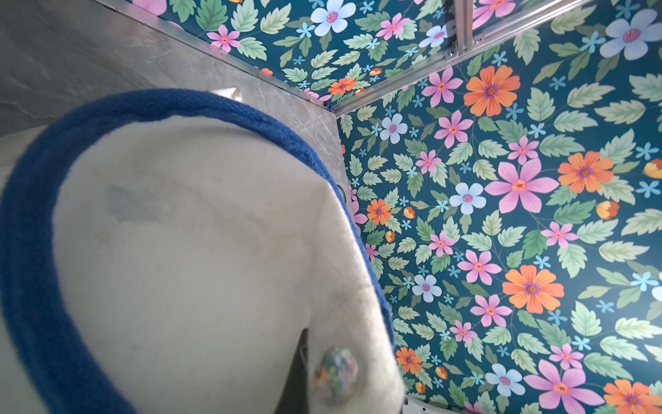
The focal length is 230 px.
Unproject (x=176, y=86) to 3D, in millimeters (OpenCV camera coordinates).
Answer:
(-226, -180, 361)

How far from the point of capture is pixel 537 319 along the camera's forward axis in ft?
2.040

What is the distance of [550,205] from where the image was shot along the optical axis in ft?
1.911

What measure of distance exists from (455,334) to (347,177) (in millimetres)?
594

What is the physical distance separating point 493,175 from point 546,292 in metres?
0.316

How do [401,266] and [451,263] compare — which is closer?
[451,263]

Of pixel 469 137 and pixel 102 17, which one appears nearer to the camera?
pixel 102 17

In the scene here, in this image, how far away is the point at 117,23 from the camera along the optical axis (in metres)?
0.310

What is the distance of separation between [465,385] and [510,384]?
0.124 meters

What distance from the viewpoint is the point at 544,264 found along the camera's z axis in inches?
23.68

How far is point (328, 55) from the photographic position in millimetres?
560

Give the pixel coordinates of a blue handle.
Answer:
(31, 250)

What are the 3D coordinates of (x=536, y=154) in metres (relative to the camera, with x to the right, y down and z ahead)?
(0.550, -0.130, 0.585)

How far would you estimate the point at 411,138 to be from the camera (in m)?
0.742

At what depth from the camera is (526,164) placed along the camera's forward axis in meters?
0.598

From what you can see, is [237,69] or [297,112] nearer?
[237,69]

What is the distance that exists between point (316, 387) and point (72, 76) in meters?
0.393

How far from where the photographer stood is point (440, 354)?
2.560 feet
